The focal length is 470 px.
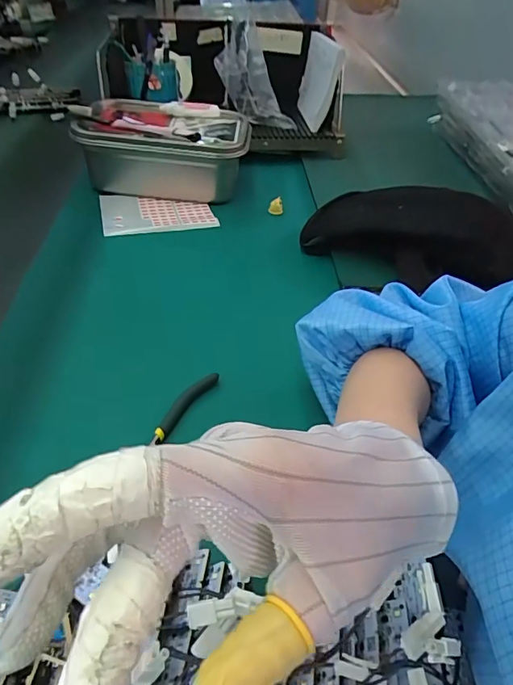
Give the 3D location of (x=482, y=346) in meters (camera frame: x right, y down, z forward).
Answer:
(0.150, 0.003, 0.308)

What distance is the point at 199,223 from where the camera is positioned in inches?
25.64

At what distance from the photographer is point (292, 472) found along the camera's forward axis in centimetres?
13.5

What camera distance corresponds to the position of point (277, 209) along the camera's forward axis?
2.246 ft

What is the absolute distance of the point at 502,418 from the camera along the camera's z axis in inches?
10.30

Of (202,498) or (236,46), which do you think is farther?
(236,46)

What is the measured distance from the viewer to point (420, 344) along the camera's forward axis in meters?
0.30

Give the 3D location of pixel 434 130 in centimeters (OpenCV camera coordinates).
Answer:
(36.1, -42.9, 94.5)

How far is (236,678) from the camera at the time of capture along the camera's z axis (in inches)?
4.83

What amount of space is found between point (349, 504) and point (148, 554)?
0.06m

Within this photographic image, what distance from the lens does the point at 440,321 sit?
1.049ft

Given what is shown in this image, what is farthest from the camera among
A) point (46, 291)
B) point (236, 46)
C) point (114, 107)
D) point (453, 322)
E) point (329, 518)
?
point (236, 46)

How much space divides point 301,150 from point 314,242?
0.30 meters

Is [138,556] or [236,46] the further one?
[236,46]

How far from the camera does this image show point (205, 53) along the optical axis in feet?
3.11

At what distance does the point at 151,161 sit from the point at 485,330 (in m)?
0.51

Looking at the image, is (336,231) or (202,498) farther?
(336,231)

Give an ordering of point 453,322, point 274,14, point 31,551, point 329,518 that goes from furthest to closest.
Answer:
point 274,14 > point 453,322 > point 329,518 > point 31,551

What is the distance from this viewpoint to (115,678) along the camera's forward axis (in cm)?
12.0

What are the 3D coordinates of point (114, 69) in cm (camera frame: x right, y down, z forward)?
(-23.3, -44.7, 76.5)

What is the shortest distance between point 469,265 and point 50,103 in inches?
35.66

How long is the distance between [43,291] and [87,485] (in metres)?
0.50

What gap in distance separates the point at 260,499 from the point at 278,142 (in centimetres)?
78.4
